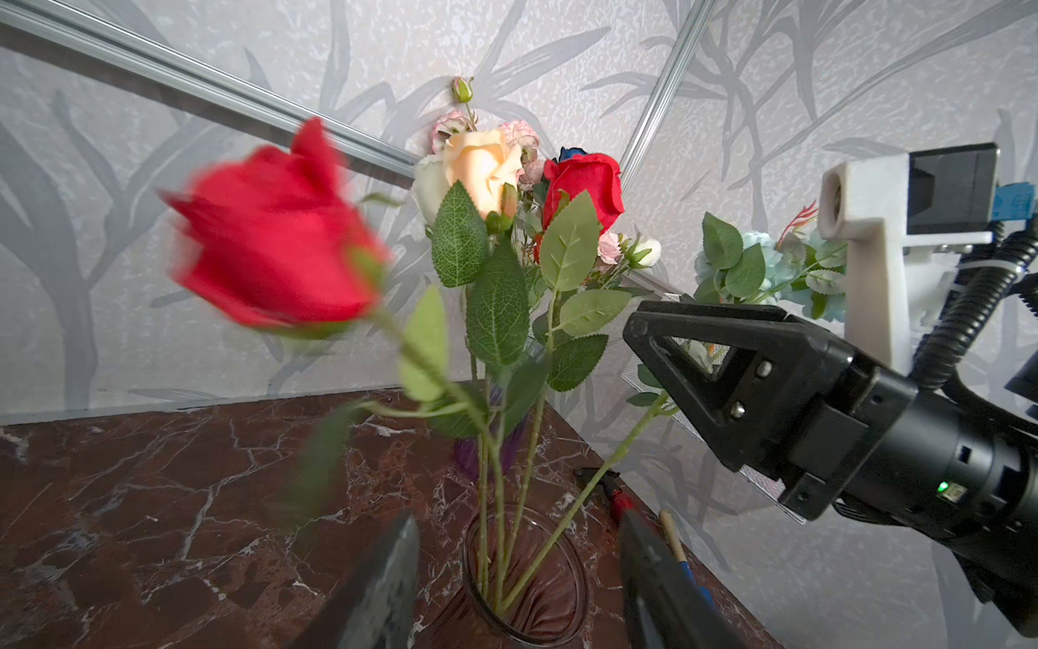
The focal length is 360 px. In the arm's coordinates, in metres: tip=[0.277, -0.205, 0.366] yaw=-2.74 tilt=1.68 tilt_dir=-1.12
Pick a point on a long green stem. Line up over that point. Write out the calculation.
Long green stem: pixel (531, 571)
Where the gripper would land: below the picture
Offset right in the picture ≈ 0.085 m
Offset up in the picture ≈ 0.132 m
Picture right, in the arm's axes = (cos(yaw), sin(yaw)) = (cos(-2.74), sin(-2.74)) = (-0.920, -0.391)
Picture up, in the arm's axes = (-sin(yaw), cos(yaw)) = (0.391, -0.920)
Move = offset right * picture right + offset up * picture up = 0.085 * (-0.920, -0.391) + 0.132 * (0.391, -0.920) = (-0.027, -0.155) m
New position = tip + move = (0.277, -0.205) + (-0.027, -0.155) = (0.250, -0.360) m
Distance to move = sqrt((-0.027)^2 + (-0.155)^2) = 0.157 m
Already lined up (within 0.02 m)? 0.157 >= 0.02, so no
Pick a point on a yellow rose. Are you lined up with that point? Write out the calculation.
Yellow rose: pixel (481, 160)
Where the gripper would land: below the picture
Offset right in the picture ≈ -0.052 m
Offset up in the picture ≈ 0.150 m
Picture right, in the arm's axes = (cos(yaw), sin(yaw)) = (cos(-2.74), sin(-2.74)) = (-0.920, -0.391)
Picture up, in the arm's axes = (-sin(yaw), cos(yaw)) = (0.391, -0.920)
Move = offset right * picture right + offset up * picture up = -0.052 * (-0.920, -0.391) + 0.150 * (0.391, -0.920) = (0.106, -0.118) m
New position = tip + move = (0.277, -0.205) + (0.106, -0.118) = (0.383, -0.323) m
Distance to move = sqrt(0.106^2 + (-0.118)^2) = 0.159 m
Lined up (within 0.02 m)? 0.159 >= 0.02, so no
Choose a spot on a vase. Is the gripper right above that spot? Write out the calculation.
Vase: pixel (545, 618)
Where the gripper would land: below the picture
Offset right in the picture ≈ 0.101 m
Offset up in the picture ≈ 0.110 m
Picture right, in the arm's axes = (cos(yaw), sin(yaw)) = (cos(-2.74), sin(-2.74)) = (-0.920, -0.391)
Picture up, in the arm's axes = (-sin(yaw), cos(yaw)) = (0.391, -0.920)
Move = offset right * picture right + offset up * picture up = 0.101 * (-0.920, -0.391) + 0.110 * (0.391, -0.920) = (-0.050, -0.141) m
New position = tip + move = (0.277, -0.205) + (-0.050, -0.141) = (0.227, -0.346) m
Distance to move = sqrt((-0.050)^2 + (-0.141)^2) = 0.150 m
Lined up (within 0.02 m)? 0.150 >= 0.02, so no
